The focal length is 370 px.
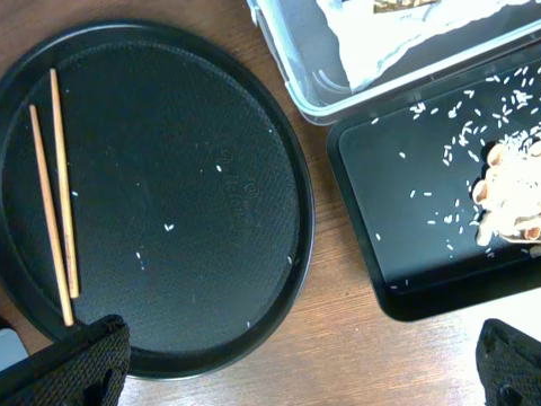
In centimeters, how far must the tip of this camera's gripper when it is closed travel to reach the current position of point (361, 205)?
26.1

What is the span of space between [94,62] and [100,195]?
0.437ft

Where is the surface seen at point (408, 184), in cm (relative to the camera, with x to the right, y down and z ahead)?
(12.8, -1.7, 32.8)

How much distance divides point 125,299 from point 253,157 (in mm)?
216

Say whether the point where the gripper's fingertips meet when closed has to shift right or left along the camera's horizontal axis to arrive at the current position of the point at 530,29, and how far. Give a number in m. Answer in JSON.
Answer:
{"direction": "right", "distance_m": 0.147}

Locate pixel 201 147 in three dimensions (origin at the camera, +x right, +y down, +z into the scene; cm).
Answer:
(-6.6, -5.4, 36.3)

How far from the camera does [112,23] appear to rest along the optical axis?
0.348 meters

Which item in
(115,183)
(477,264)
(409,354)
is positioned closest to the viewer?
(477,264)

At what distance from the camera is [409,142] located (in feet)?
1.052

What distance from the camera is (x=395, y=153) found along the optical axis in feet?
1.068

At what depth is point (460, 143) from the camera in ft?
1.021

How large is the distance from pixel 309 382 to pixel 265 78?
1.038ft

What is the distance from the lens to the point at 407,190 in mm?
329

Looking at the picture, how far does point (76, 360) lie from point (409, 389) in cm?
37.9

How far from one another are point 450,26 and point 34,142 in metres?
0.422

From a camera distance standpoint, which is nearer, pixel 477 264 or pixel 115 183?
pixel 477 264

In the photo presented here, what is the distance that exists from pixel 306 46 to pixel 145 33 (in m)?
0.149

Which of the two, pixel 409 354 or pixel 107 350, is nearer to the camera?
pixel 107 350

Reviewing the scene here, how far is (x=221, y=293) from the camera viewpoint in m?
0.387

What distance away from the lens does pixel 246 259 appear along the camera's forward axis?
373 mm

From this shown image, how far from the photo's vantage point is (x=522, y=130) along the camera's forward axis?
0.976ft

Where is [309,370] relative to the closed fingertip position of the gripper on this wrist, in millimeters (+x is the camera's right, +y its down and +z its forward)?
(34, 144, 293)

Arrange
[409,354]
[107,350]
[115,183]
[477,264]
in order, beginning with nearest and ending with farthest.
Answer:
[107,350], [477,264], [409,354], [115,183]

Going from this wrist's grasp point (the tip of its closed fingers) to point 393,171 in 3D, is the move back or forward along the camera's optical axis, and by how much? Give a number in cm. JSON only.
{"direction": "forward", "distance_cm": 23.4}

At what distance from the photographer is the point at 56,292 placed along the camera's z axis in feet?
1.422

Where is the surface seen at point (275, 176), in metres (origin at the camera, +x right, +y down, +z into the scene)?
(0.006, -0.025, 0.350)

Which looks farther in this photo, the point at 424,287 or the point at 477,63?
the point at 424,287
